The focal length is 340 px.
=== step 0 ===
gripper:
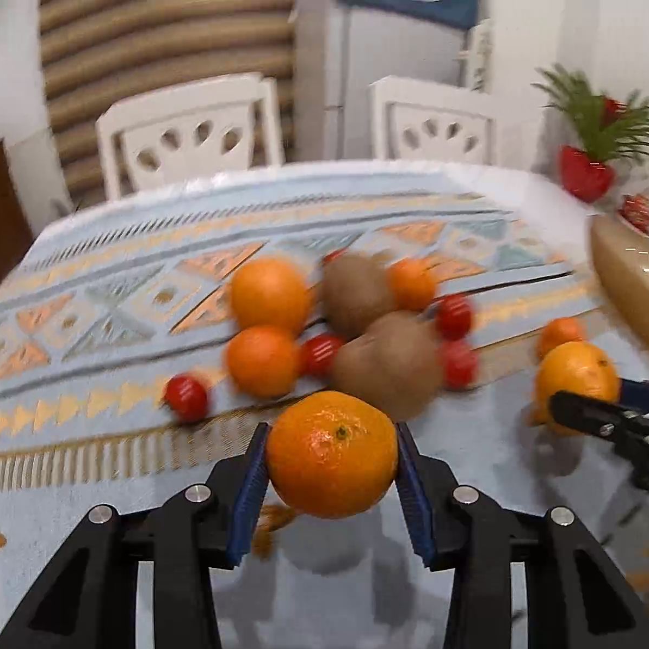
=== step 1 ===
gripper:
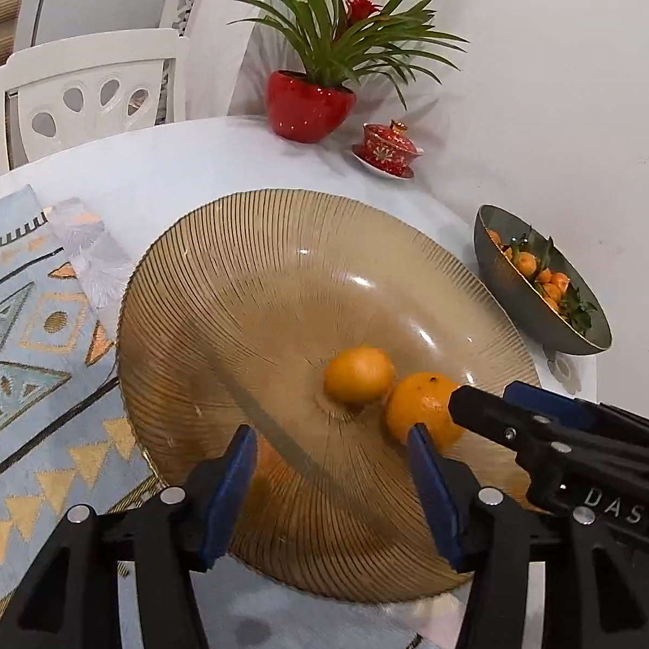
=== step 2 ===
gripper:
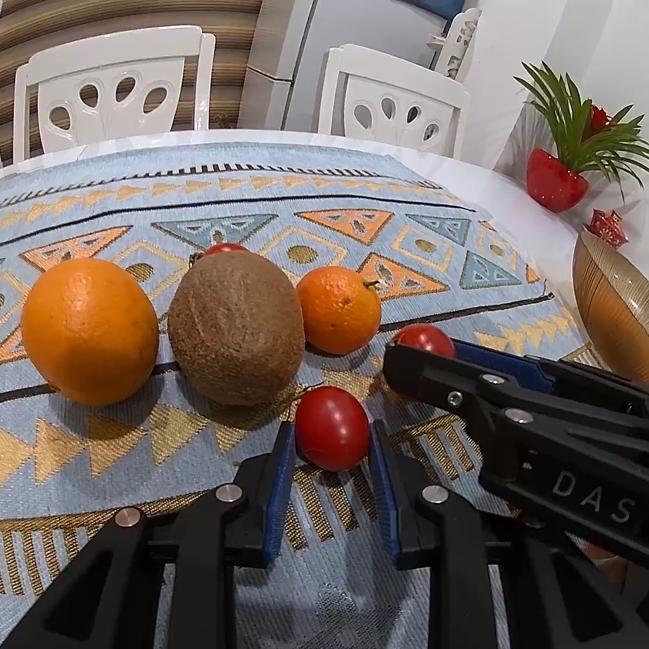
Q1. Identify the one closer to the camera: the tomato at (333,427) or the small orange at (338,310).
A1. the tomato

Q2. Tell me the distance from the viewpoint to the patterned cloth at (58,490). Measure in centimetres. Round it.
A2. 9 centimetres

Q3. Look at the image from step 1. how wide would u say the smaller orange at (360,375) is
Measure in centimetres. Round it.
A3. 4 centimetres

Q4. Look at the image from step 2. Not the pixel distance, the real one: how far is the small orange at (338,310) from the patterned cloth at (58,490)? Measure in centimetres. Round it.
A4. 14 centimetres

